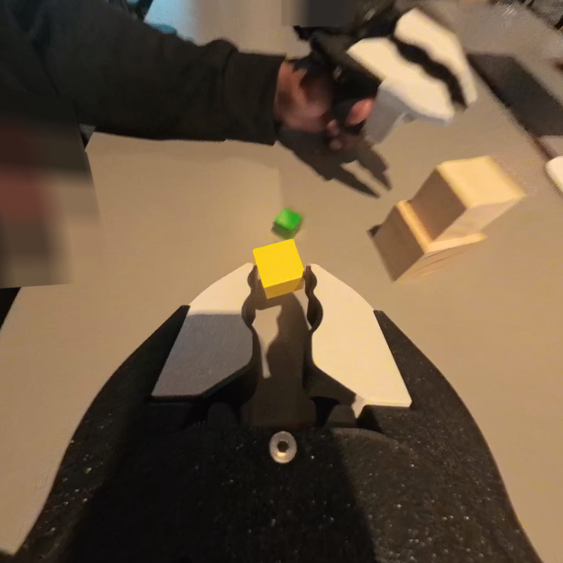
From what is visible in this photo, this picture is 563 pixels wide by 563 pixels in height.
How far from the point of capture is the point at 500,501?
0.045 m

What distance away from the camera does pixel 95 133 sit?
0.284m

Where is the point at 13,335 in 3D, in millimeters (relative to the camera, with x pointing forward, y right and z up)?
(178, -202, -41)

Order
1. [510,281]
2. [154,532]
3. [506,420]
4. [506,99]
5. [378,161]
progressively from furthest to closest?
[506,99]
[378,161]
[510,281]
[506,420]
[154,532]

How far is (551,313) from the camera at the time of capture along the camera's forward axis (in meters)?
0.214

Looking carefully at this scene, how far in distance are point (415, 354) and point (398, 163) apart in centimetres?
29.7

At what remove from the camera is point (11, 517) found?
13.5 cm

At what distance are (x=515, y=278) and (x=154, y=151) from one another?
1.336ft

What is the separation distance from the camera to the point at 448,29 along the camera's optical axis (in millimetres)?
181

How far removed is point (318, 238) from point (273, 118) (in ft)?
0.512

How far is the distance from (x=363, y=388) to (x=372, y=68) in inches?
8.85

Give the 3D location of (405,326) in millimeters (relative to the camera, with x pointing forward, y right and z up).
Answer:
(201, 106, -39)

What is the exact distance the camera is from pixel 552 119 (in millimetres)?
361

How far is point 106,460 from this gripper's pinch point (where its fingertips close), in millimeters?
111

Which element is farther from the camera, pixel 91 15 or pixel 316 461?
pixel 91 15

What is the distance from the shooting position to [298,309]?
20.2 cm

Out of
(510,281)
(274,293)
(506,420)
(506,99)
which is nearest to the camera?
(274,293)

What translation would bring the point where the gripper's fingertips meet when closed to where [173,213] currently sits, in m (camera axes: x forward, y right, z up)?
(0.096, -0.108, 0.058)

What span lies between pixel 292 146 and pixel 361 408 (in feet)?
1.018

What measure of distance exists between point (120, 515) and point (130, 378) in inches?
1.26

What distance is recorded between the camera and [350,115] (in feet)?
0.673

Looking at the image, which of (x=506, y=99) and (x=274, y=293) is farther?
(x=506, y=99)

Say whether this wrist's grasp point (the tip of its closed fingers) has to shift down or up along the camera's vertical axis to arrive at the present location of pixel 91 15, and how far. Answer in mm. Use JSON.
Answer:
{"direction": "up", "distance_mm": 249}

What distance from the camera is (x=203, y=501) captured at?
41 mm

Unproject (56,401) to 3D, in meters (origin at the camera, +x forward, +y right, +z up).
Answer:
(0.161, -0.154, -0.082)

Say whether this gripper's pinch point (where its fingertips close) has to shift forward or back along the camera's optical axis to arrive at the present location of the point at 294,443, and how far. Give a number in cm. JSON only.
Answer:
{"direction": "back", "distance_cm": 9.4}

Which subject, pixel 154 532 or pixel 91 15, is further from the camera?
pixel 91 15
